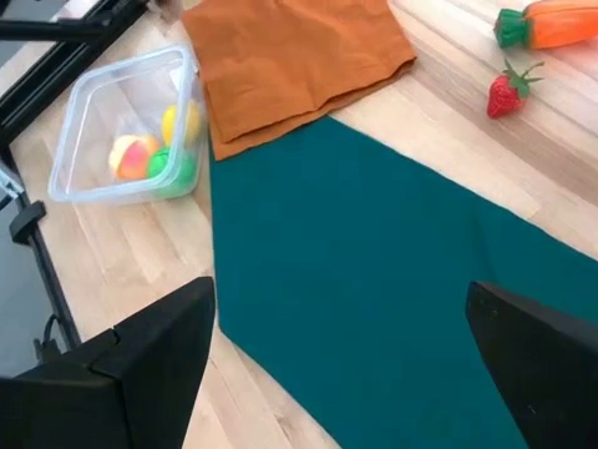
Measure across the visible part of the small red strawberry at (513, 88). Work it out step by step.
Physical span ≈ 2.8 cm
Opposite edges: (496, 78), (526, 95)
Apparent span = √((526 - 496)² + (95 - 78)²) = 34 px
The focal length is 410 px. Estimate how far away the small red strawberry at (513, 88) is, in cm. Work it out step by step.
Distance from the camera = focal length · physical span / apparent span = 410 · 2.8 / 34 = 33.8 cm
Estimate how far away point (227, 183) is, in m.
0.433
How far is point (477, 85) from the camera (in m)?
0.370
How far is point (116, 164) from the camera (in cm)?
44.8
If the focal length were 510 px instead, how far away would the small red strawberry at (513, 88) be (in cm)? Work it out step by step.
Distance from the camera = focal length · physical span / apparent span = 510 · 2.8 / 34 = 42.0 cm
